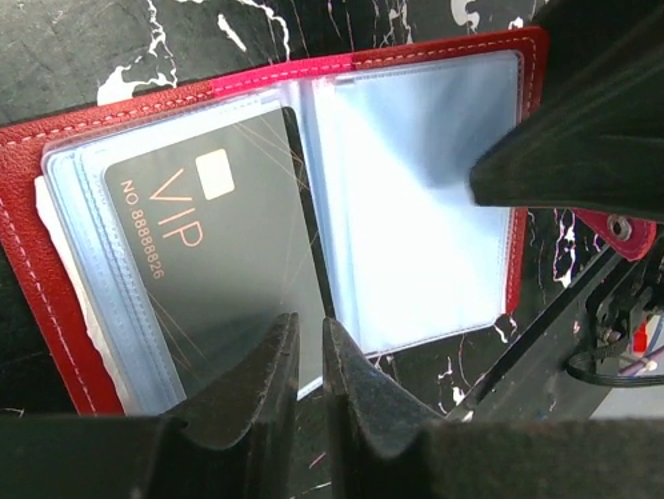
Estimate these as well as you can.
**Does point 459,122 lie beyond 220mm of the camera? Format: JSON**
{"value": false}

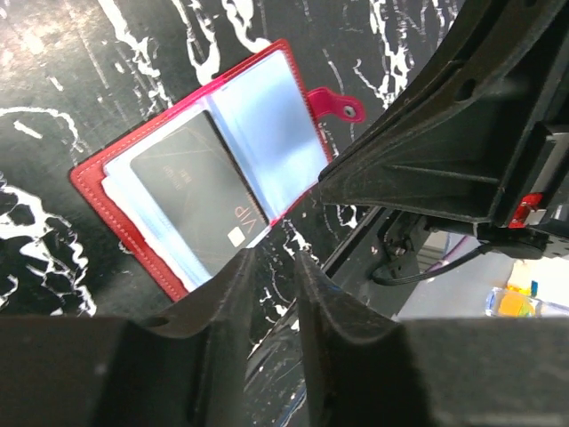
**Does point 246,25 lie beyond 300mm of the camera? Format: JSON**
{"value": false}

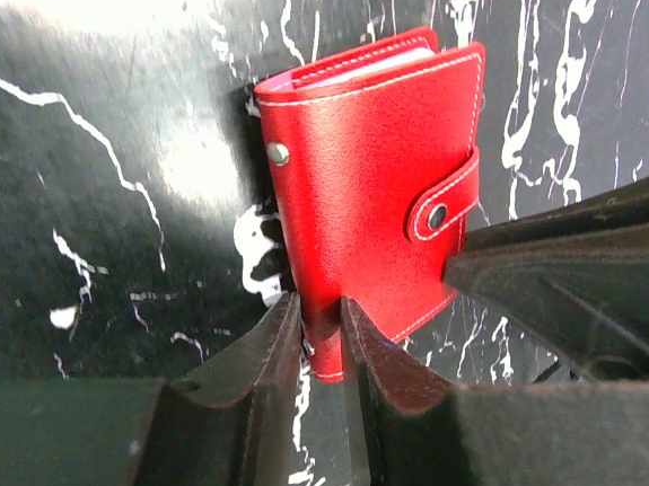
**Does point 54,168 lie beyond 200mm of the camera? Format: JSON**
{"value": false}

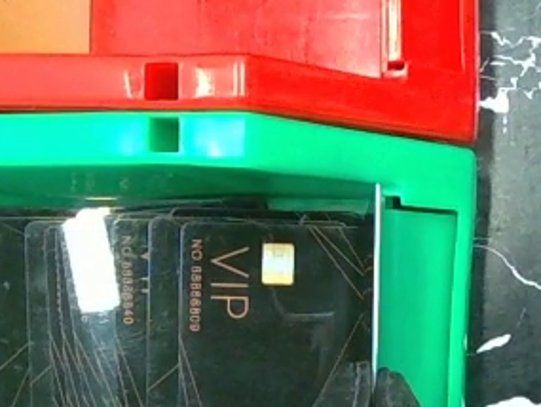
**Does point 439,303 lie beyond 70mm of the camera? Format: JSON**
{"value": true}

